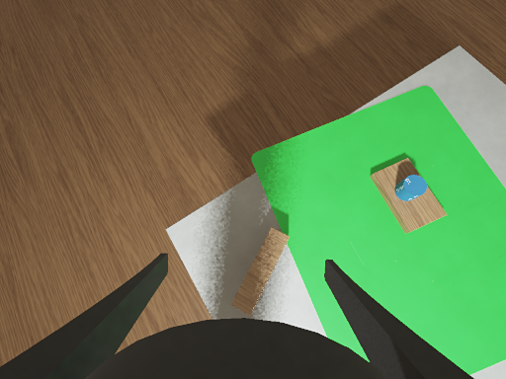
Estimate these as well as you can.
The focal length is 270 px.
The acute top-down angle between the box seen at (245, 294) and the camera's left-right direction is 61°.
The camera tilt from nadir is 17°.
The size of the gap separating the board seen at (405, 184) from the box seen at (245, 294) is 19 cm.
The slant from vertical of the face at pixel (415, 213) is 90°.
